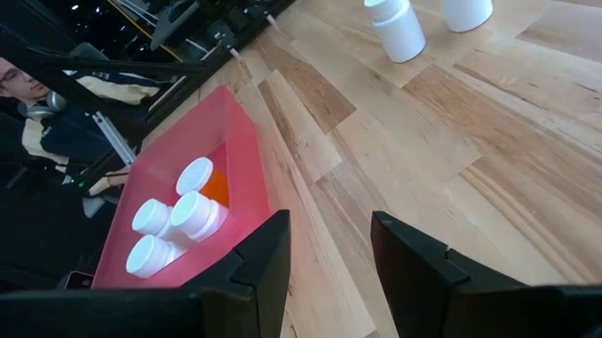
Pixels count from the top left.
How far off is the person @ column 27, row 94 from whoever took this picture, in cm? 132.3 cm
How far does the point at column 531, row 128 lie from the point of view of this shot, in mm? 207 mm
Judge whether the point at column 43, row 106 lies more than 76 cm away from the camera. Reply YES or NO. YES
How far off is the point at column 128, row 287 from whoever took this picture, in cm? 30.9 cm
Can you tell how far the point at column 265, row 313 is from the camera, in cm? 6.8 cm
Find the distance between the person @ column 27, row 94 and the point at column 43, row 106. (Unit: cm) 7.2 cm
